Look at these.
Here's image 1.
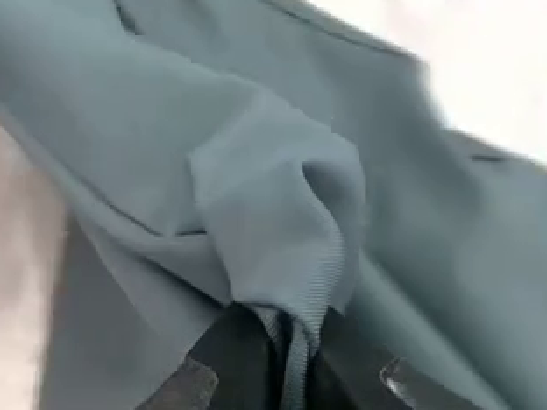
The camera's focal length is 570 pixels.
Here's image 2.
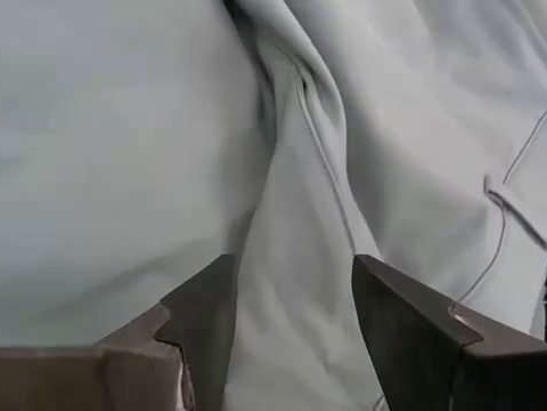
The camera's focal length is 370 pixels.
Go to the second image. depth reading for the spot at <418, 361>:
70 millimeters
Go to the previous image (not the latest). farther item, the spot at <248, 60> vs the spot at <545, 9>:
The spot at <545, 9>
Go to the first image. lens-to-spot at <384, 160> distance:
296 millimeters
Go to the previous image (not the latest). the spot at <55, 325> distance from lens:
252 millimeters
